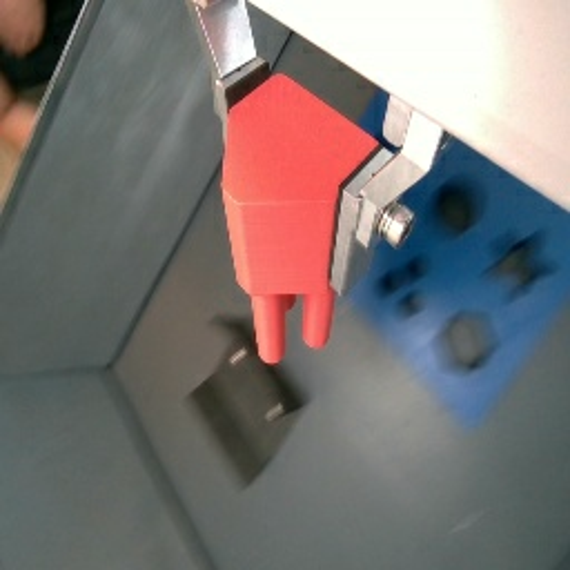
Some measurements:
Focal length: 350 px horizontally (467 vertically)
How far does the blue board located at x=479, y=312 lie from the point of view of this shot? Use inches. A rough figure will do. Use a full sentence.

From the lens, the blue board located at x=479, y=312 is about 12 in away.

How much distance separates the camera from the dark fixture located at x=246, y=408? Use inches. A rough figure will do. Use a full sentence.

The estimated depth of the dark fixture located at x=246, y=408 from the camera is 18 in.

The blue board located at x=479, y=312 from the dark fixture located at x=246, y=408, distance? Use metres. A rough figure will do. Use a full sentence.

The 3D distance between the blue board located at x=479, y=312 and the dark fixture located at x=246, y=408 comes to 0.29 m.

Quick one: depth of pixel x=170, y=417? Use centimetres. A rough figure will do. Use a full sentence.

Pixel x=170, y=417 lies at roughly 52 cm from the camera.

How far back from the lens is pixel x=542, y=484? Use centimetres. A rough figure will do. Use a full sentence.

The depth of pixel x=542, y=484 is 33 cm.

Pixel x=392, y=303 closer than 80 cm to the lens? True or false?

True

